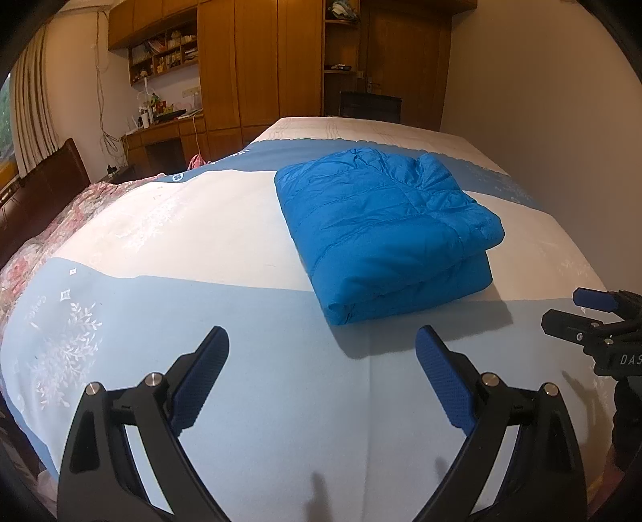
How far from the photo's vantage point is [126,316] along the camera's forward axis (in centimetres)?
22.7

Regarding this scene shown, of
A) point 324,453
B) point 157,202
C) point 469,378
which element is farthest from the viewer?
point 157,202

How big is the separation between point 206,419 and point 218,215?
33.0 cm

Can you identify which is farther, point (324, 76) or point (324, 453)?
point (324, 76)

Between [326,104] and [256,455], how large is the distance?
245.1 cm

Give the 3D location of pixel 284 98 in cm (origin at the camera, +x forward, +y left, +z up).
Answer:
(175.9, 32.6, 141.9)

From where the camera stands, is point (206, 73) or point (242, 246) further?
point (206, 73)

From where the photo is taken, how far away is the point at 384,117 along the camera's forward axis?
143.3cm

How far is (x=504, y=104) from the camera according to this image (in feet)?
3.534

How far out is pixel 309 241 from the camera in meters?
0.212

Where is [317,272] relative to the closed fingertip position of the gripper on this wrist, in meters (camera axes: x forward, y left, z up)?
(0.063, 0.003, 0.028)

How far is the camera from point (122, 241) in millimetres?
354

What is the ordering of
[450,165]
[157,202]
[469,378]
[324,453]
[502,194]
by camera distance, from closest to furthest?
[469,378] → [324,453] → [157,202] → [502,194] → [450,165]

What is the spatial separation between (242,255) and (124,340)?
0.192 metres

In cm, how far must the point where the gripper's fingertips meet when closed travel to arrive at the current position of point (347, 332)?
10.0

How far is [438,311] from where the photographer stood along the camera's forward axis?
9.33 inches

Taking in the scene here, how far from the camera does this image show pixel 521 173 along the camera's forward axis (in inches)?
41.33

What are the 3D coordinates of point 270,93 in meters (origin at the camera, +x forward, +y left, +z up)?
(1.719, 0.444, 1.465)

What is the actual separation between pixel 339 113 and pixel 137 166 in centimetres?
232.7

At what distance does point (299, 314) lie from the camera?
0.797 feet

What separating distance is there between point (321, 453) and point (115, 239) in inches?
19.76

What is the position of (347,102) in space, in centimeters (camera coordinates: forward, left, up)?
(139.6, -16.8, 108.6)

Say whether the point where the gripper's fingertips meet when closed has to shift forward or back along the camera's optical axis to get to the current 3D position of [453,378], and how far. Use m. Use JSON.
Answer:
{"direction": "back", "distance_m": 0.059}

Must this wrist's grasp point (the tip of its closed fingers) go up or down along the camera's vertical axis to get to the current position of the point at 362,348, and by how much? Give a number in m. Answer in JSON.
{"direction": "down", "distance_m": 0.041}

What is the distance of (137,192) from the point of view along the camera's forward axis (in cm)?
50.8

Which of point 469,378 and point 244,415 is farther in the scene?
point 244,415

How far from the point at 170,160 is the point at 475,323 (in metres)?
2.877
